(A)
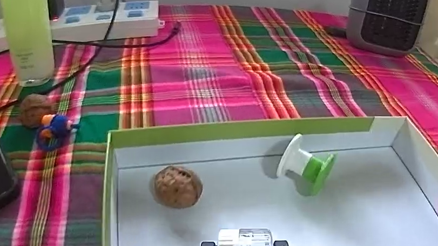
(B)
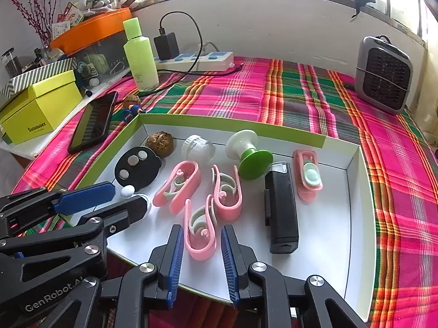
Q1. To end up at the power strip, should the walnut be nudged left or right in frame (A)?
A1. Left

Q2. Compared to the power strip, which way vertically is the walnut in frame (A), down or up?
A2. Down

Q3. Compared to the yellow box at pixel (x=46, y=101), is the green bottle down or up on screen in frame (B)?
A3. Up

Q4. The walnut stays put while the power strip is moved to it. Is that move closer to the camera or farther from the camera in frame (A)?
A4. Closer

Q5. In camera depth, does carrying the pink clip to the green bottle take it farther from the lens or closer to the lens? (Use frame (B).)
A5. Farther

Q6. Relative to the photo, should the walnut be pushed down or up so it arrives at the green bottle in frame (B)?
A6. Up

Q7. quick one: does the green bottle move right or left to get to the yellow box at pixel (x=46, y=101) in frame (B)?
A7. Left

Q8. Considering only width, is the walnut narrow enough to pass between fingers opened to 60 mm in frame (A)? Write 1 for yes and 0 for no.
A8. 1

